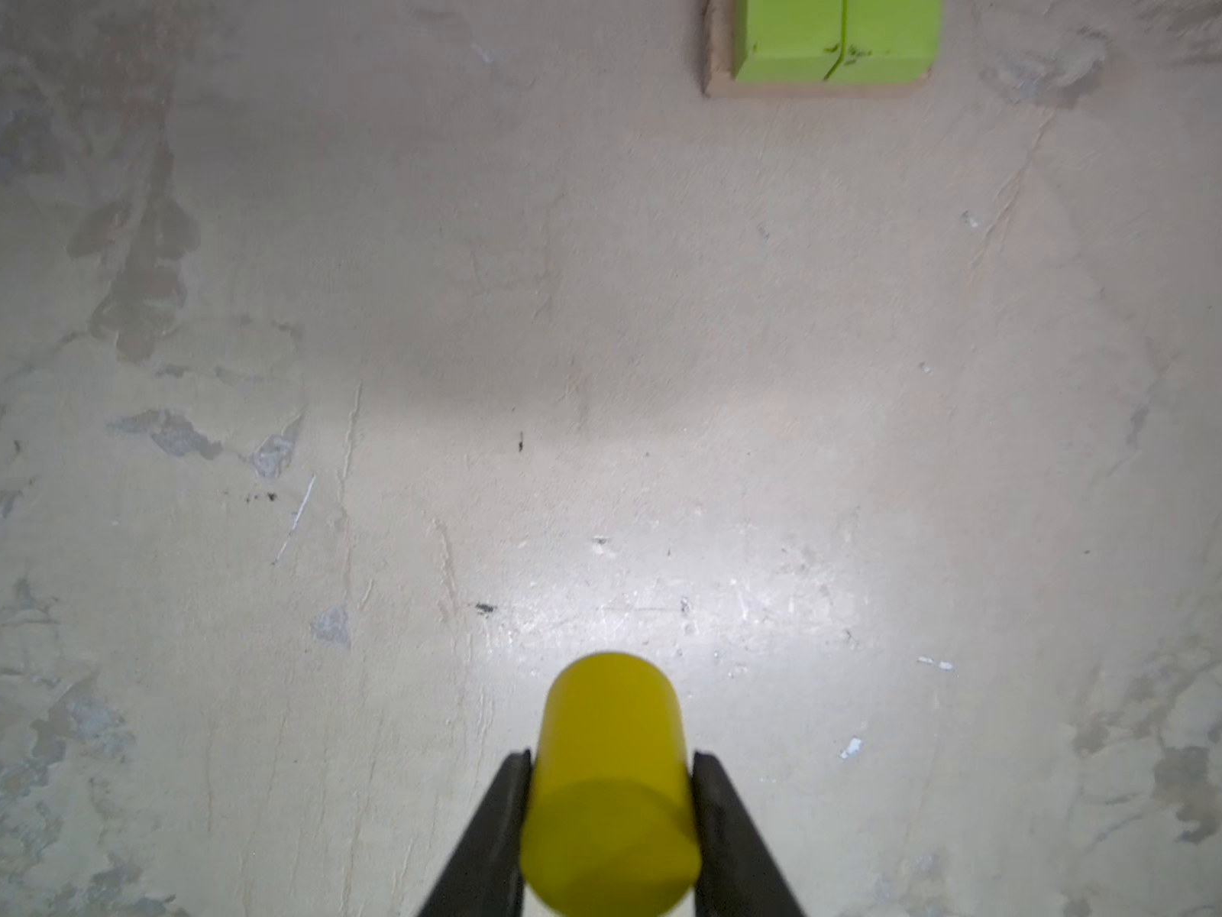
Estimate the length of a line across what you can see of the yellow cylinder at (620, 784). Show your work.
Physical size ≈ 2.6 cm
Edge pixels: (531, 784), (689, 784)
Size in pixels = 689 - 531 = 158 px
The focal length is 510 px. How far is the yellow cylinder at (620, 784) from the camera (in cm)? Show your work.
Distance from the camera = focal length × physical size / size in pixels = 510 × 2.6 / 158 = 8.4 cm
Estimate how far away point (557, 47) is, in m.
0.183
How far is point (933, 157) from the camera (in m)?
0.190
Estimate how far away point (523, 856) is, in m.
0.079
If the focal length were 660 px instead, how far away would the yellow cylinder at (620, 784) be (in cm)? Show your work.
Distance from the camera = focal length × physical size / size in pixels = 660 × 2.6 / 158 = 10.9 cm
